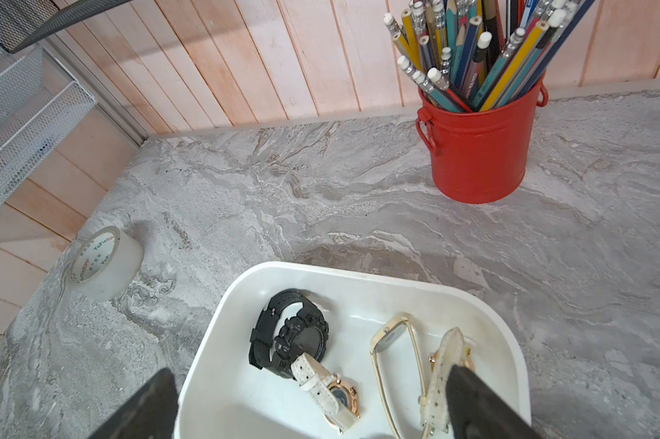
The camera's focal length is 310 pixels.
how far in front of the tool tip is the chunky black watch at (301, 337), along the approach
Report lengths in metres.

0.137 metres more.

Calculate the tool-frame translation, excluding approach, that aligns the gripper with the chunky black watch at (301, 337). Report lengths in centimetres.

The gripper should go 1.4 centimetres to the left and 13.0 centimetres down.

